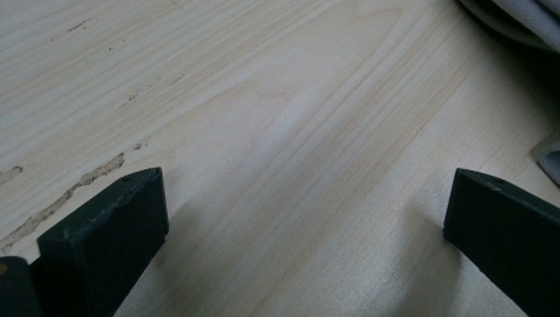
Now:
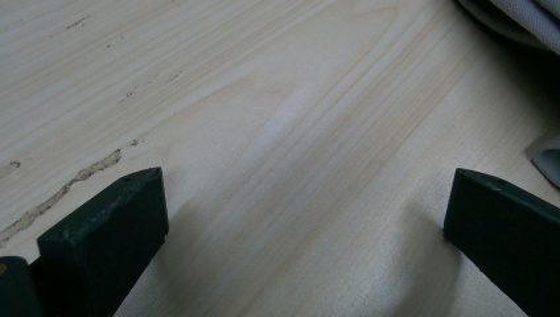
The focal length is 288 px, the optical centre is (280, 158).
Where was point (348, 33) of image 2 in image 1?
[351, 35]
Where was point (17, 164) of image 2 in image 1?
[20, 169]
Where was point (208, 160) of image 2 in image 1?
[212, 164]
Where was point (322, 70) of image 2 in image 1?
[326, 72]
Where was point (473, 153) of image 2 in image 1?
[478, 155]
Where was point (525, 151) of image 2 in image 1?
[530, 152]
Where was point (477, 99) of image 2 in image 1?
[481, 101]
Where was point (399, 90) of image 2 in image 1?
[403, 92]
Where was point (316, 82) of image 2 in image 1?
[320, 84]
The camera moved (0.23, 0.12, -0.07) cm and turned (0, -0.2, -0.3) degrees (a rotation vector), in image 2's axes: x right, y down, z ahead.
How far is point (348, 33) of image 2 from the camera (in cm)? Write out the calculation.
Same point in image 1: (351, 35)
Lens distortion: small
With the camera's turn undone = (351, 35) rotated by (0, 0.2, 0.3) degrees = (353, 35)
Parallax in x = 353 - 348 = 5 px, too small to triangulate
Depth by eye ≈ 14.6 cm
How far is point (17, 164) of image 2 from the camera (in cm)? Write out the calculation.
Same point in image 1: (20, 169)
Lens distortion: small
With the camera's turn undone = (20, 169) rotated by (0, 0.2, 0.3) degrees = (22, 168)
Parallax in x = 22 - 17 = 5 px, too small to triangulate
Depth by eye ≈ 11.4 cm
